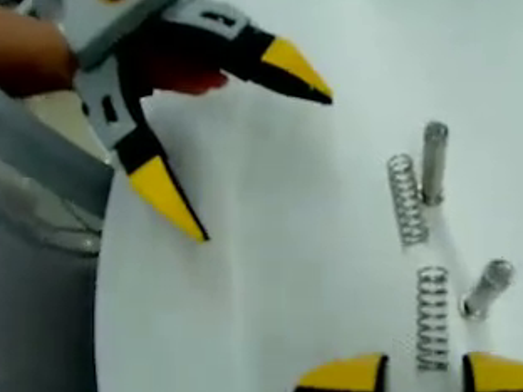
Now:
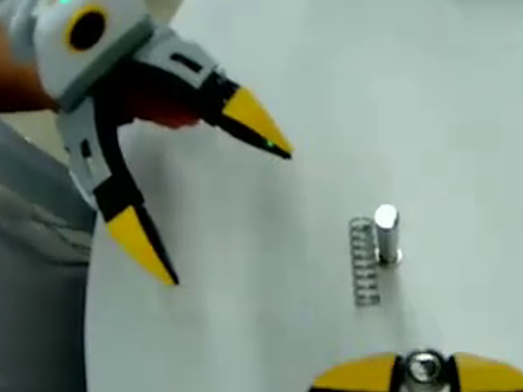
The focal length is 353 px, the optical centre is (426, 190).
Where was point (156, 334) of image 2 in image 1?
[179, 303]
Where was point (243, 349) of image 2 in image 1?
[280, 305]
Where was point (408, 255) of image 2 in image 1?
[449, 191]
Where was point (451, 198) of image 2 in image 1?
[484, 138]
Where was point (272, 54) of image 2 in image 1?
[288, 30]
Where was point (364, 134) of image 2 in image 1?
[391, 89]
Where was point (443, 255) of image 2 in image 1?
[484, 189]
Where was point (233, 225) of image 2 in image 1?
[263, 180]
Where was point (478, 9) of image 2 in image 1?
out of view
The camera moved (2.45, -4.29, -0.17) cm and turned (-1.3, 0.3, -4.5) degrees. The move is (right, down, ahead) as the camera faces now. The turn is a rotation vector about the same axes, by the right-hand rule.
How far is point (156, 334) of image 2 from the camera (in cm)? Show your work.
Match in image 1: (179, 303)
Lens distortion: too large to triangulate
Depth by eye ~ 16.7 cm
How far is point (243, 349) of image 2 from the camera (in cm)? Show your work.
Match in image 1: (280, 305)
Lens distortion: too large to triangulate
Depth by eye ~ 17.4 cm
